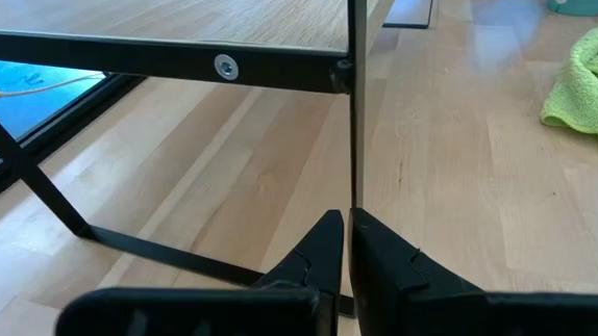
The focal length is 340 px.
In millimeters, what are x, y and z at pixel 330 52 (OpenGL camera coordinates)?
(9, 32, -93)

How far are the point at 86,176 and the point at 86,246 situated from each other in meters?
0.083

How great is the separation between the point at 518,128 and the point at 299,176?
7.39 inches

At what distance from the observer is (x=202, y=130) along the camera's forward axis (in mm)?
325

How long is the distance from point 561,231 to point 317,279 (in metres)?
0.210

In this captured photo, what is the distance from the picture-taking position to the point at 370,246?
0.247 ft

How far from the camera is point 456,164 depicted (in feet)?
0.820

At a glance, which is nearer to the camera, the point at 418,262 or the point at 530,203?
the point at 418,262

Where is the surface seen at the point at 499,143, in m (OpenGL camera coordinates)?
(0.161, 0.020, -0.261)

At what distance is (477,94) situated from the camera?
315 mm

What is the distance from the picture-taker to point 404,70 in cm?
36.5

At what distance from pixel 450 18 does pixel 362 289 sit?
1.587ft

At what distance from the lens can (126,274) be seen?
216 millimetres

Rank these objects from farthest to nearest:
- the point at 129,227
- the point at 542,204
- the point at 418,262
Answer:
the point at 129,227 → the point at 542,204 → the point at 418,262

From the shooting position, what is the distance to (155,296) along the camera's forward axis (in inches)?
1.38

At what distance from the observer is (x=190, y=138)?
31.7 cm

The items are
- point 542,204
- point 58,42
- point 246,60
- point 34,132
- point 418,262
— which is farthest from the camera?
point 34,132

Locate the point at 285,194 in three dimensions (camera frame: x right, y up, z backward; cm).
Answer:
(-0.9, -1.9, -25.0)

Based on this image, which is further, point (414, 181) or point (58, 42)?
point (414, 181)

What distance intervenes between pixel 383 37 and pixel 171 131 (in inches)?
11.36

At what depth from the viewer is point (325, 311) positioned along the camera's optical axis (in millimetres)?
38

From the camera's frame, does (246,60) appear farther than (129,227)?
No
